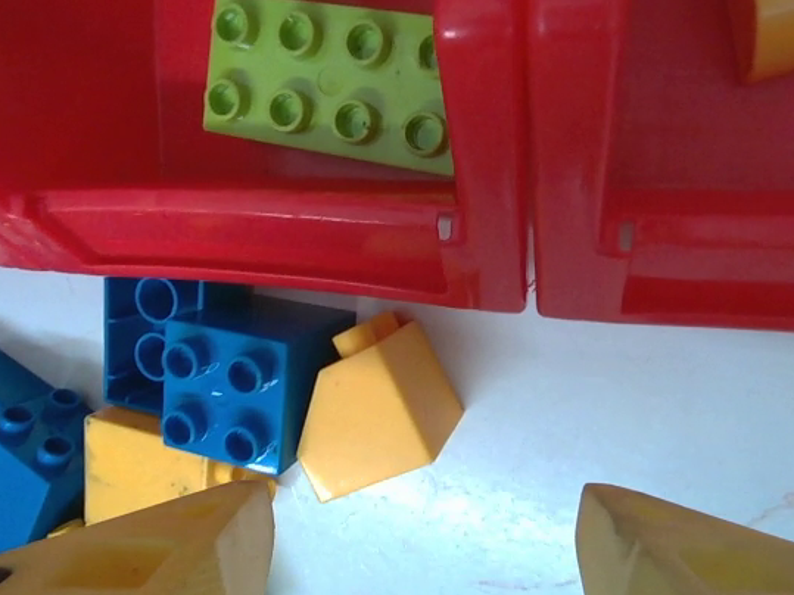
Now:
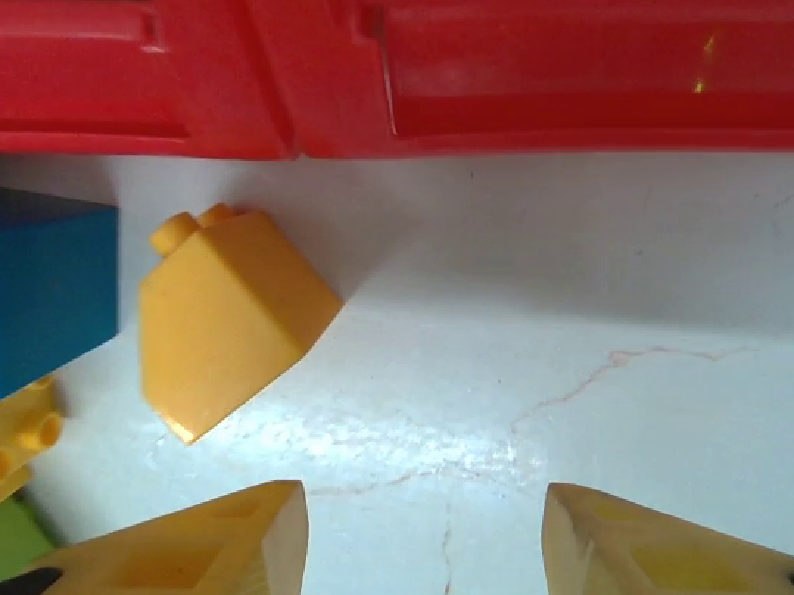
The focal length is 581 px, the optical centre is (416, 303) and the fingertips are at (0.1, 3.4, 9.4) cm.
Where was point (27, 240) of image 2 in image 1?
[301, 348]
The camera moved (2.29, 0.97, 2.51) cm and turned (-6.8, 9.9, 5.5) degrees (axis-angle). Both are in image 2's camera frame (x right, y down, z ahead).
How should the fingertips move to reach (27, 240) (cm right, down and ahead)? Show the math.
Match in image 1: (301, 348)
Lens distortion: small
Corrected for the turn = (301, 348) rotated by (6.8, -9.9, -5.5) degrees = (194, 296)
Parallax in x = 194 - 27 = 167 px
Pixels from centre = 194 - 416 = -222 px
Depth = (focal length * move right - pixels from centre * move ahead) / parallax = (581 * 2.29 - (-222) * 2.51) / 167 = (1330.49 - (-557.22)) / 167 = 1887.71 / 167 = 11.3 cm
Right of the camera = (x - centre x) * depth / focal length = (27 - 416) * 11.3 / 581 = -7.6 cm
Down from the camera = (y - centre y) * depth / focal length = (240 - 303) * 11.3 / 581 = -1.2 cm
From the fingertips = (right, down, depth) - fingertips = (-7.6, -1.2, 11.3) - (0.1, 3.4, 9.4) = (-7.7, -4.6, 1.9) cm
Between the fingers? no
